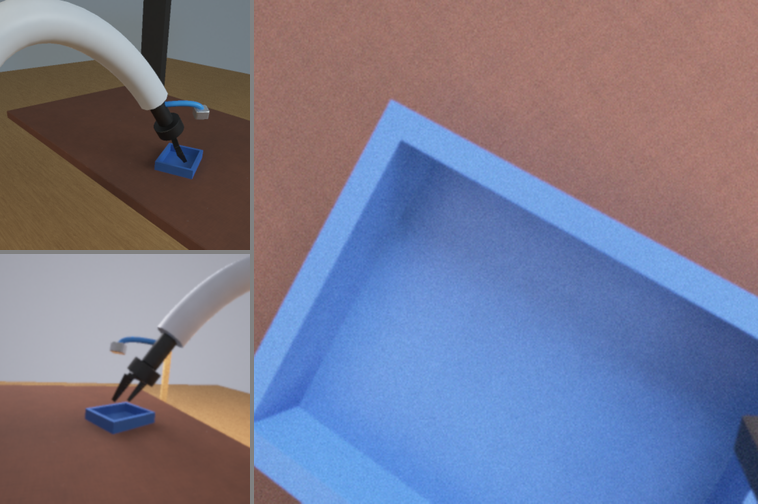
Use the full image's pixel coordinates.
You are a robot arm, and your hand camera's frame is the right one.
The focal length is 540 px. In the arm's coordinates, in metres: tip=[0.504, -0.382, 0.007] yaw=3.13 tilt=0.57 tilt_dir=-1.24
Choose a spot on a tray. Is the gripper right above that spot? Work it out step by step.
Tray: at (515, 349)
Where the gripper would land: (514, 385)
Offset right in the picture ≈ 0.000 m
Offset up in the picture ≈ 0.010 m
Picture right, in the arm's axes = (cos(yaw), sin(yaw)) = (cos(3.13), sin(3.13)) = (-1.000, 0.012)
Picture up, in the arm's axes = (-sin(yaw), cos(yaw)) = (-0.012, -1.000)
Move = offset right × picture right + offset up × picture up = 0.000 × (-1.000, 0.012) + 0.010 × (-0.012, -1.000) = (0.000, -0.010) m
New position = tip + move = (0.504, -0.382) + (0.000, -0.010) = (0.504, -0.392) m
Distance to move = √(0.000² + (-0.010)²) = 0.010 m
Lined up (within 0.02 m)? 0.010 < 0.02, so yes
